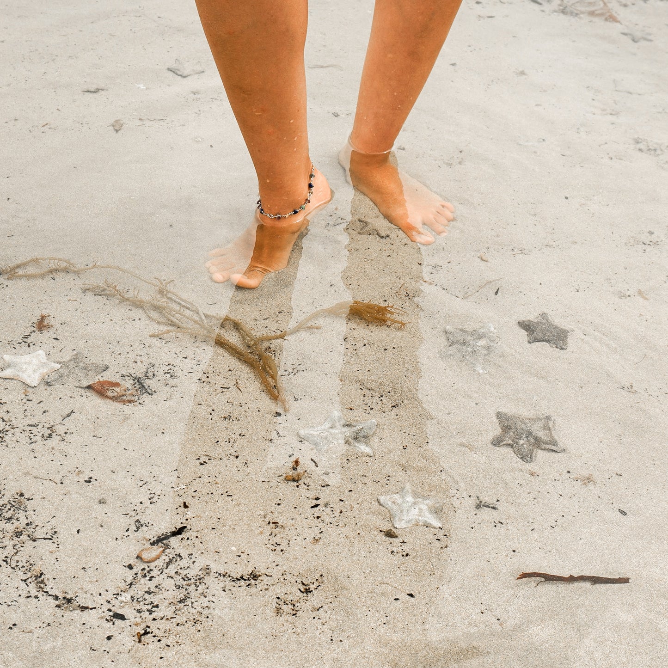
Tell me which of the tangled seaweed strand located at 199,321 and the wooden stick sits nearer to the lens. the wooden stick
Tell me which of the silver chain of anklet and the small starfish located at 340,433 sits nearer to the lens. the small starfish
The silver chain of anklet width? approx. 0.067 meters
